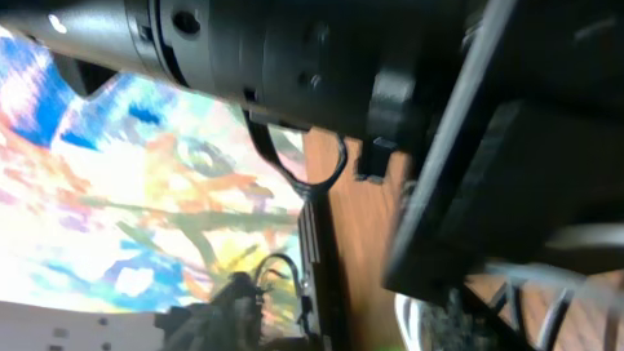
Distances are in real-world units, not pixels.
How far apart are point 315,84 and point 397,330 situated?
0.270m

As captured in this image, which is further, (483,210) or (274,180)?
(274,180)

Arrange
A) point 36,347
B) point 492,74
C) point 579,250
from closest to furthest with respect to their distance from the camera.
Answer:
point 492,74
point 579,250
point 36,347

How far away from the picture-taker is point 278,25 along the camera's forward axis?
71 millimetres

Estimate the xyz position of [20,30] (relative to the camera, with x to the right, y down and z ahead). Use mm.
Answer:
(-61, -31, 89)

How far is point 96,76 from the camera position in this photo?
0.119 m

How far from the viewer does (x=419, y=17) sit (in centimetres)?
6.5

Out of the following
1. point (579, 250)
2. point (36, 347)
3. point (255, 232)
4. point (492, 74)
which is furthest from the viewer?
point (255, 232)

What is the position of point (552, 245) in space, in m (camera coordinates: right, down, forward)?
(0.040, 0.012, 0.068)

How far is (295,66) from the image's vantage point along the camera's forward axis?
0.245 feet

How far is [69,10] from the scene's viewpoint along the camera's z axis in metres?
0.081

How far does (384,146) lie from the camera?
0.269 feet

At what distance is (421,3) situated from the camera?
0.214 feet

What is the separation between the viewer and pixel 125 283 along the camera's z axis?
1271 mm

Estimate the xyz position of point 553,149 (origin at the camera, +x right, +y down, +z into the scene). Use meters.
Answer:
(0.031, -0.003, 0.051)

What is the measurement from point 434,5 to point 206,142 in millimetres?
913

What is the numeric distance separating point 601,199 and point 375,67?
4.1 centimetres

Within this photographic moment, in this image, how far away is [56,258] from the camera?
1156mm

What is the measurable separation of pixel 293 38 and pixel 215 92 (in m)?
0.023

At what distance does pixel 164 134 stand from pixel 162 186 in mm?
157

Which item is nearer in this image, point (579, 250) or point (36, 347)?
point (579, 250)

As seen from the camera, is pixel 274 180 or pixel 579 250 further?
pixel 274 180

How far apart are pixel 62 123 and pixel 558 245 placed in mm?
964
